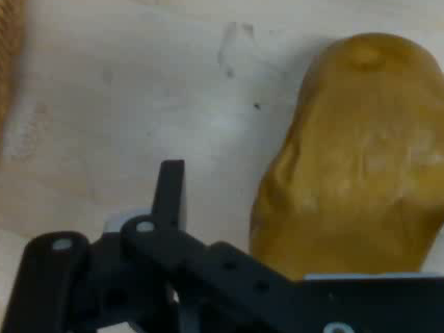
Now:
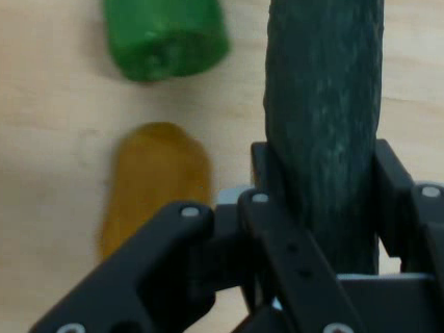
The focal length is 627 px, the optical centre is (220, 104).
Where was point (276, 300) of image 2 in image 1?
on the gripper
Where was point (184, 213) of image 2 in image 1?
on the gripper
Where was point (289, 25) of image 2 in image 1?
out of view
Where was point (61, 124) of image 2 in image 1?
[203, 9]
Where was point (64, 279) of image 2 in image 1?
hidden
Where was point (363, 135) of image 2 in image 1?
out of view
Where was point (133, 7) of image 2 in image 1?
out of view
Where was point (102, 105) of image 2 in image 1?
out of view
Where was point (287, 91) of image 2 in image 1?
out of view
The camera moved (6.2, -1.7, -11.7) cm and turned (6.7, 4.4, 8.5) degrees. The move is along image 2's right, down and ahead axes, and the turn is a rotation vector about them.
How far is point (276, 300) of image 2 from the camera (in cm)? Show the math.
Match in image 1: it moves with the camera, so can't triangulate
Depth: about 11.1 cm
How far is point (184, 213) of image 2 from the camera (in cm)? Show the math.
Match in image 1: it moves with the camera, so can't triangulate
Depth: about 14.5 cm
